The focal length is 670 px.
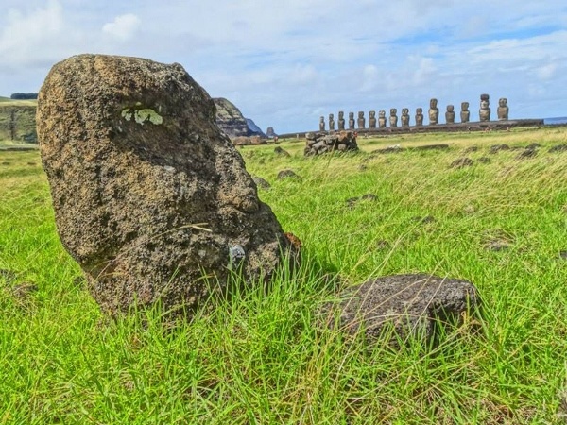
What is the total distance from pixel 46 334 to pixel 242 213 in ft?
4.38

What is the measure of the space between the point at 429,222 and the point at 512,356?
3840 millimetres

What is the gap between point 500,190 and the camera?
26.3 ft

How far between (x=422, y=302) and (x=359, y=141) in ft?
117

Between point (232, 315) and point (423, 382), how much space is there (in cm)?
99

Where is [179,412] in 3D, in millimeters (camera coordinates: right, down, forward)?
(-439, 840, 2803)

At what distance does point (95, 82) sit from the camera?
3998 millimetres

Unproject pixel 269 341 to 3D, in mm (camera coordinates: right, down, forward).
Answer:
(-65, 607, 3141)

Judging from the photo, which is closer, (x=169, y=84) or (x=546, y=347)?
(x=546, y=347)

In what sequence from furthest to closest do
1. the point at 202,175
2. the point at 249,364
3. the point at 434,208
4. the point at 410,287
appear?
1. the point at 434,208
2. the point at 202,175
3. the point at 410,287
4. the point at 249,364

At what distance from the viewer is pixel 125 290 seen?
384 cm

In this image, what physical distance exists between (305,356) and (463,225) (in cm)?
365

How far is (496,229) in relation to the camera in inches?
248

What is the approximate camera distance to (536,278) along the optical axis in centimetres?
404

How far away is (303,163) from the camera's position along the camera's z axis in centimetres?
1830

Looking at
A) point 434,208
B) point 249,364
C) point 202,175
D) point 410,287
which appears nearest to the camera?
point 249,364

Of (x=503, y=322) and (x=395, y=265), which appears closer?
(x=503, y=322)

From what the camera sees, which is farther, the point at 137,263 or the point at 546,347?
the point at 137,263

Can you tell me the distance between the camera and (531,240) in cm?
576

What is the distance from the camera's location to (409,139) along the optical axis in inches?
1449

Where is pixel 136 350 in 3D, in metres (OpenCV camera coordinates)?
(-0.73, 0.69, 3.33)

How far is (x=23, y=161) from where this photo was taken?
3625cm

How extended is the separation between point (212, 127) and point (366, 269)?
1.48 metres
